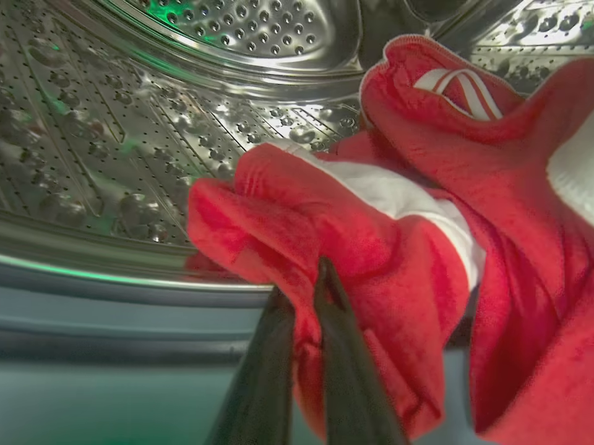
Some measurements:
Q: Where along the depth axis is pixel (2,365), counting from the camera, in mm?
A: 99 mm
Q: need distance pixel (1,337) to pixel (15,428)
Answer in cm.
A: 3.2 cm
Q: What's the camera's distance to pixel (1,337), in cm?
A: 10.3 cm
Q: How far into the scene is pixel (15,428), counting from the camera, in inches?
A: 3.6 in
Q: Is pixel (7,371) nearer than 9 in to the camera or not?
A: yes
